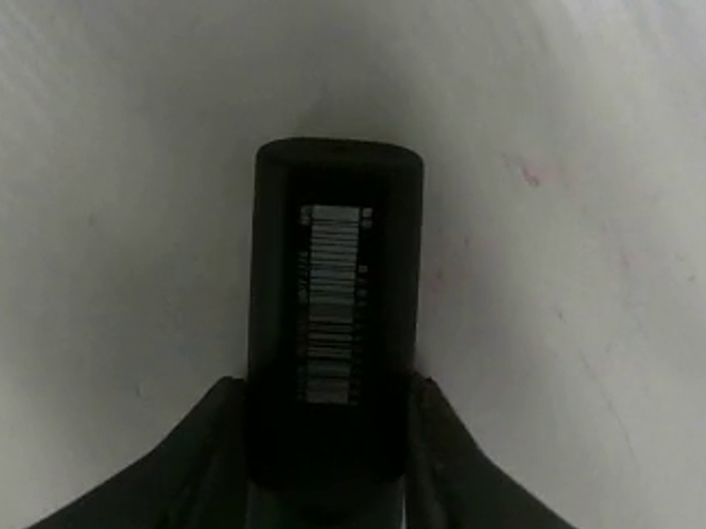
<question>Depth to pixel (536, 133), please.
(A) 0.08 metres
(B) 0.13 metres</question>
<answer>B</answer>
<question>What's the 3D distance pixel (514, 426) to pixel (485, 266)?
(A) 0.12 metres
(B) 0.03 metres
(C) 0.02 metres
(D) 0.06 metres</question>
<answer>B</answer>
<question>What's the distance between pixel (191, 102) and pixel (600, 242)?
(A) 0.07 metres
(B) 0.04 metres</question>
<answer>A</answer>
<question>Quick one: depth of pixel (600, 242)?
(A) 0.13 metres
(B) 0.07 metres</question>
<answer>A</answer>
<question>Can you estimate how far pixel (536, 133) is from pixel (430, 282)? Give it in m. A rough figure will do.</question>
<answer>0.03 metres</answer>
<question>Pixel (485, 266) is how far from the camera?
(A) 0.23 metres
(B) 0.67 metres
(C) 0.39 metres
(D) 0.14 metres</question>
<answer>D</answer>
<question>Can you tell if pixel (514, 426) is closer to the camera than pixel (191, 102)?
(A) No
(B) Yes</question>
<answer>A</answer>
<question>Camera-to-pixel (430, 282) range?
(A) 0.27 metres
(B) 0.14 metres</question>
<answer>B</answer>
